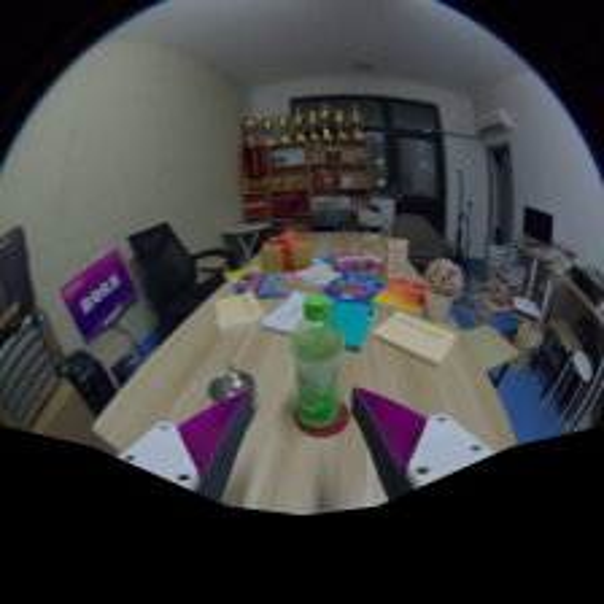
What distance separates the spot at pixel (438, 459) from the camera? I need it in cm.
6.0 centimeters

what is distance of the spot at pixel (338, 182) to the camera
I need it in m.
3.253 meters

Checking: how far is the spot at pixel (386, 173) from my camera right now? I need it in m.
3.123 meters

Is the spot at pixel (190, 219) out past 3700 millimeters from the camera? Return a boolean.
false

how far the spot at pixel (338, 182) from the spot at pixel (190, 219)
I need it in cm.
224.3 centimeters

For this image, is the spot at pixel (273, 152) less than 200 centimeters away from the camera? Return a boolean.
false

